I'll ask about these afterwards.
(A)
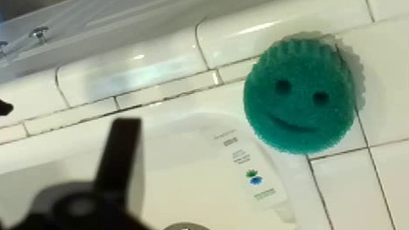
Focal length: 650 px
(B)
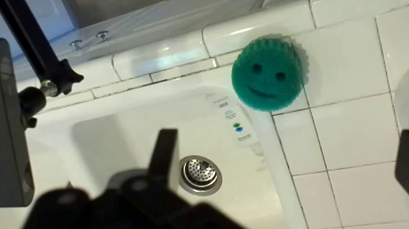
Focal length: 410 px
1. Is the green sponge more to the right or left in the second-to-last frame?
Right
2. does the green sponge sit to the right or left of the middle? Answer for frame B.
Right
